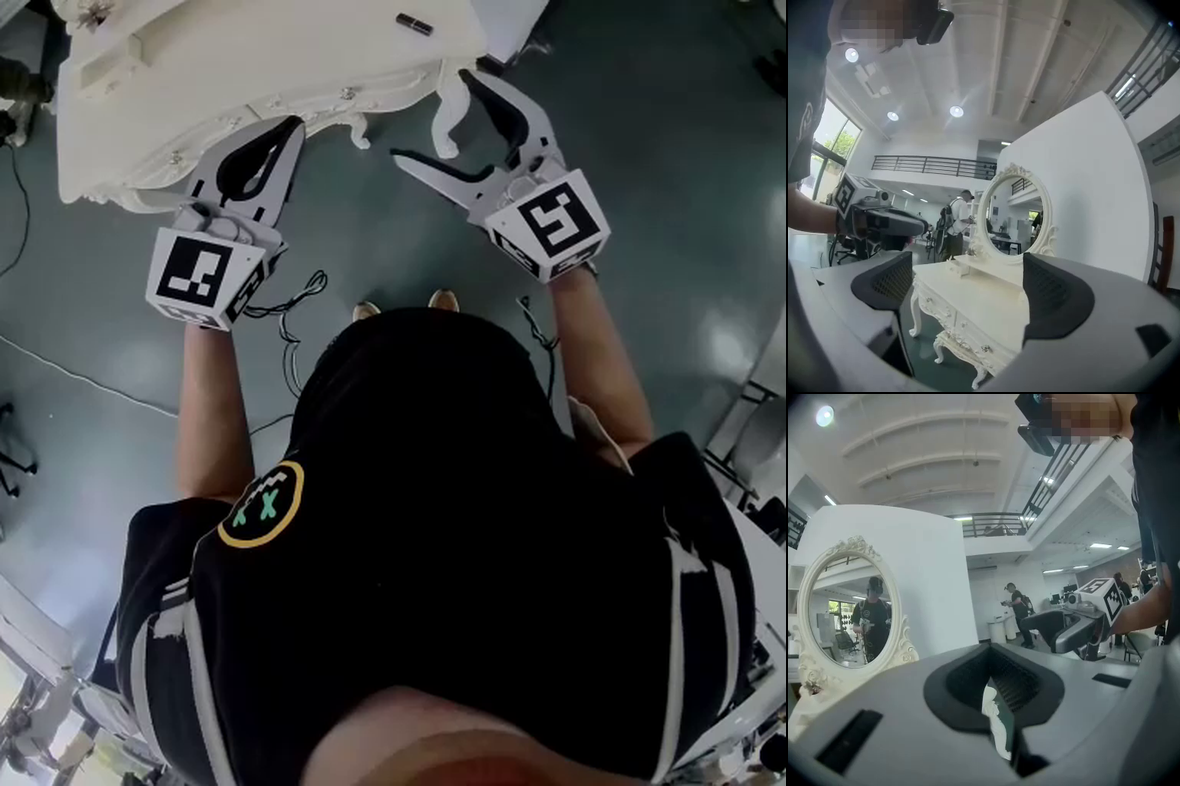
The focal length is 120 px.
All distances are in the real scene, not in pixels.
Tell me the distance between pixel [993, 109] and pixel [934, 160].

It comes to 3.11 m.

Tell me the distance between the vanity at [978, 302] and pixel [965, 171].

It comes to 4.17 m.

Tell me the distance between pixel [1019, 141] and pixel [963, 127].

It comes to 3.55 m.

